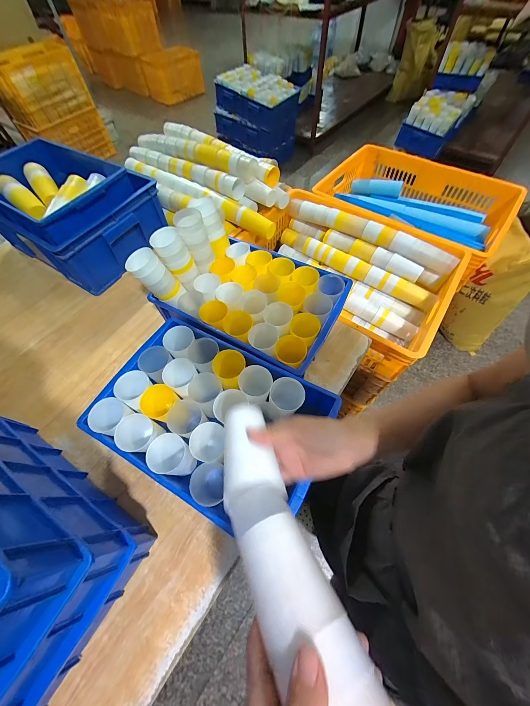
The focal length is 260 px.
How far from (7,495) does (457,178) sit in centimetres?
153.4

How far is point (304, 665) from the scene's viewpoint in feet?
0.516

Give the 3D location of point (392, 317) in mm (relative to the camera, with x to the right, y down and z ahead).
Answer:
(412, -114, 839)

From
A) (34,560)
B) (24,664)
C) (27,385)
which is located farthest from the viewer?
(27,385)

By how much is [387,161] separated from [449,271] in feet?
2.173

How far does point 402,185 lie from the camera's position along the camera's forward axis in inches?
45.61

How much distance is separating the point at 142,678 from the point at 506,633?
50.4cm

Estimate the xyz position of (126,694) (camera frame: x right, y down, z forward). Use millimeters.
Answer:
(-197, 486, 371)

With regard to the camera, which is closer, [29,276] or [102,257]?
[102,257]

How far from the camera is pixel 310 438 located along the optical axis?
0.988 feet

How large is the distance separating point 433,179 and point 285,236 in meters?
0.656

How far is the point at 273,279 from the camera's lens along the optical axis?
605mm

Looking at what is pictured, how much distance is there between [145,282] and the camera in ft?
1.789

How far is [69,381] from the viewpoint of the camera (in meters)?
0.629

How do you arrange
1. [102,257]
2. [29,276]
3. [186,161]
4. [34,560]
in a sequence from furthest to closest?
[186,161], [29,276], [102,257], [34,560]

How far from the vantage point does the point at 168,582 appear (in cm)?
42.9

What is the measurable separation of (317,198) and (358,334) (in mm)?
596

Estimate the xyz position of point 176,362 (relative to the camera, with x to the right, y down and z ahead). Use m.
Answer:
(-0.176, 0.019, 0.520)

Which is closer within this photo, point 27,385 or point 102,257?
point 27,385

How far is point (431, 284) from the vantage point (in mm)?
838

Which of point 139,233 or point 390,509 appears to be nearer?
point 390,509

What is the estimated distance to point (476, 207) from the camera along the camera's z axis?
104.8 centimetres

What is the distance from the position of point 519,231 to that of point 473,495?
1.391 m
